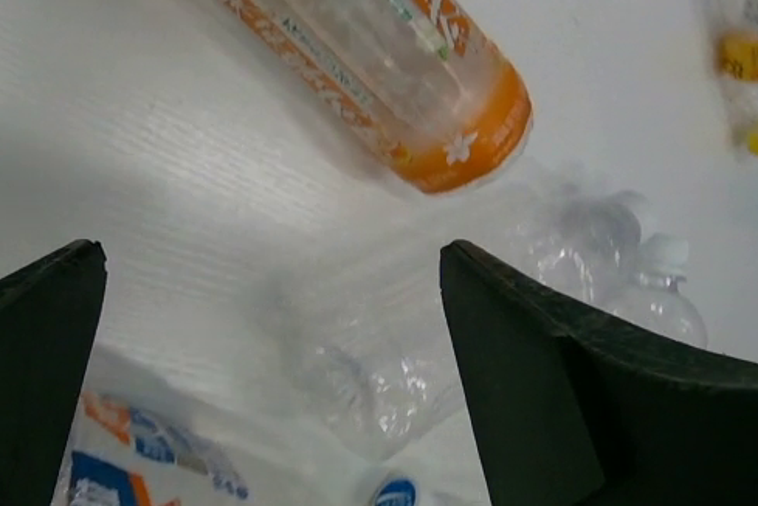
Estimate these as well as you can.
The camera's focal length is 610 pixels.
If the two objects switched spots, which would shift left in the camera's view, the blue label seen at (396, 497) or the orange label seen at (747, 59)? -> The orange label
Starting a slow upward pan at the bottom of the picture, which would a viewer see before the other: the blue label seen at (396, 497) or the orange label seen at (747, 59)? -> The blue label
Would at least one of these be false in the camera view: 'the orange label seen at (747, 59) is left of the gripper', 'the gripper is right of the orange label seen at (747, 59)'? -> Yes
